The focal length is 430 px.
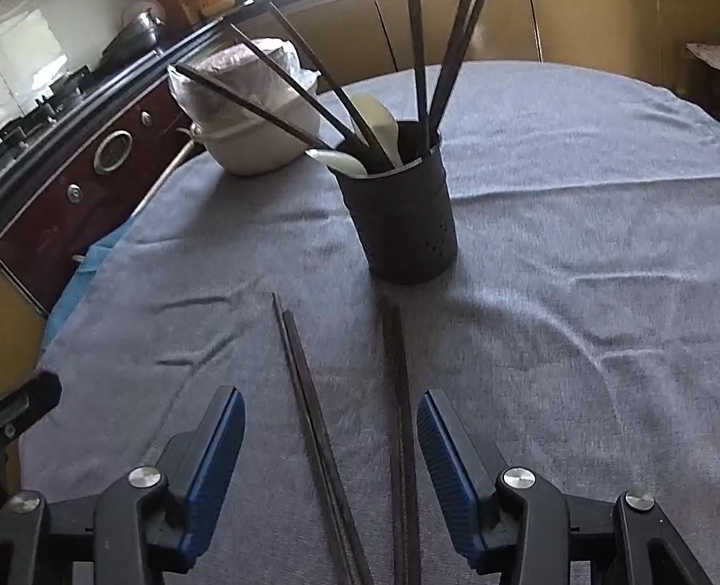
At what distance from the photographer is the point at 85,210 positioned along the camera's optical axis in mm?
539

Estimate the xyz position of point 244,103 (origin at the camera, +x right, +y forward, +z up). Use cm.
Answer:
(-7.2, 24.2, 11.9)

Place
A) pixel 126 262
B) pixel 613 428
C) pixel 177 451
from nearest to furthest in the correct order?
pixel 177 451 < pixel 613 428 < pixel 126 262

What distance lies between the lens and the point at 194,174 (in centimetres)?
59.4

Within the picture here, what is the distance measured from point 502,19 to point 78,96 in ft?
3.53

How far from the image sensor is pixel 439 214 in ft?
0.94

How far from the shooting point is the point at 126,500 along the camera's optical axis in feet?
0.22

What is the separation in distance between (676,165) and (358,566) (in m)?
0.43

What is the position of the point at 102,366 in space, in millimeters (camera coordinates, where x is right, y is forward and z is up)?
(-248, 355, -74)

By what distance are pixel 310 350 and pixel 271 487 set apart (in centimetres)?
10.3

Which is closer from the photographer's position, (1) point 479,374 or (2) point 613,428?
(2) point 613,428

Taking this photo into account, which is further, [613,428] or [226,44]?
[226,44]

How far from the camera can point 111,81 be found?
0.66 m

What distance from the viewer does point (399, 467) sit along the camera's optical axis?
22.7 centimetres

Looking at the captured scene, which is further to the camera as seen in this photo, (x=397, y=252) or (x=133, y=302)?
(x=133, y=302)

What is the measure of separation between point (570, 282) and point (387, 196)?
5.65 inches

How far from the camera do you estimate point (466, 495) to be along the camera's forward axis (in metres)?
0.08

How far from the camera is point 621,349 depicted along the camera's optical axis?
0.755 feet

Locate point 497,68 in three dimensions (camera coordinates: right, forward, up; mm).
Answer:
(217, 564, 340)

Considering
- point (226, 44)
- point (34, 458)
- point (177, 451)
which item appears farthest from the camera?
point (226, 44)

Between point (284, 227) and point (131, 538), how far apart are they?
37.9 centimetres

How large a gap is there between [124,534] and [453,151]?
0.44 metres

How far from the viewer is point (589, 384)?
0.734 feet
